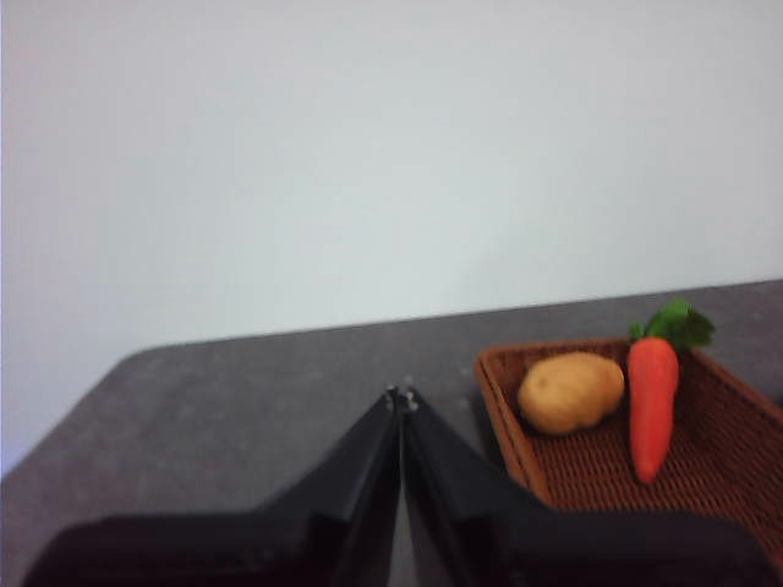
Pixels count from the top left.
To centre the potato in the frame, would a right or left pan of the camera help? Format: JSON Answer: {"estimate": "right"}
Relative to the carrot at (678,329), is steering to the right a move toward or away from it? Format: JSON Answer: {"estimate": "toward"}
